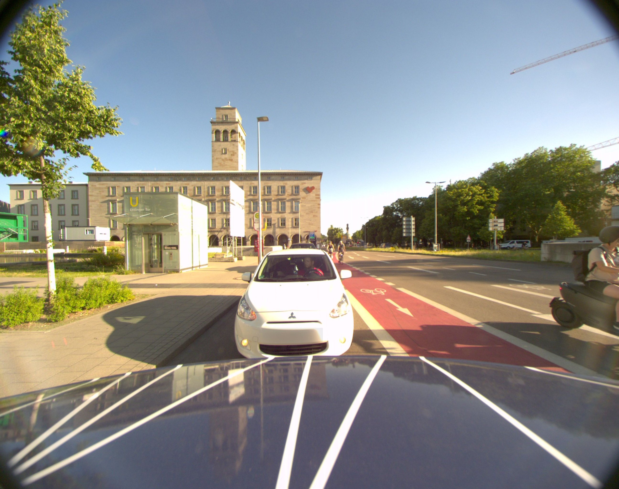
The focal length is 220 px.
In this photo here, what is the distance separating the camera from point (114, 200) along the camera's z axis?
54.9 meters

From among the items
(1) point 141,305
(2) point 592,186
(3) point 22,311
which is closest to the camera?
(3) point 22,311

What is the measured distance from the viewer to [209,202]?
55.5 metres

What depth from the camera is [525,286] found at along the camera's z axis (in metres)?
7.59

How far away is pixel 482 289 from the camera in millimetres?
7285

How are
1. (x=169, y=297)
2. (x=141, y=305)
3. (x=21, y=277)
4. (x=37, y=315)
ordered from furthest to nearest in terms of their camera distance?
(x=21, y=277)
(x=169, y=297)
(x=141, y=305)
(x=37, y=315)

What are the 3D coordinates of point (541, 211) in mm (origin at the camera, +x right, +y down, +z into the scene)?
(52929, -8012, 49771)

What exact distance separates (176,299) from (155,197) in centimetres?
747

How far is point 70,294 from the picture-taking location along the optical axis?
19.1 ft

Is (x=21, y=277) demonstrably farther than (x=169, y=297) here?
Yes

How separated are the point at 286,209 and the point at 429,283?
163ft

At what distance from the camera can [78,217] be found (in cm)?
5836

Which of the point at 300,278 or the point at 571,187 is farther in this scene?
the point at 571,187

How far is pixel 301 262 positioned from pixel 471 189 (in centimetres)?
6399

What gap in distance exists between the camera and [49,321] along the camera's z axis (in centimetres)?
426

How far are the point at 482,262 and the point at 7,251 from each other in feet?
217

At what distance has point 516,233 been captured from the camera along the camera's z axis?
2919 inches

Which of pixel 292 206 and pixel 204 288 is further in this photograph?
pixel 292 206

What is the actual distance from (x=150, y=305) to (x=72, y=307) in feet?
4.76

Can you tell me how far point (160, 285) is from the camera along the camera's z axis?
28.1 feet

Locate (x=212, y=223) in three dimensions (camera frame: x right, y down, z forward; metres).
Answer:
(-25.35, -6.09, 56.32)

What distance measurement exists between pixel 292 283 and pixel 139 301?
17.1 feet

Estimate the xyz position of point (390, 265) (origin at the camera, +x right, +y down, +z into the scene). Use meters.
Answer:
(5.66, 1.31, 15.51)
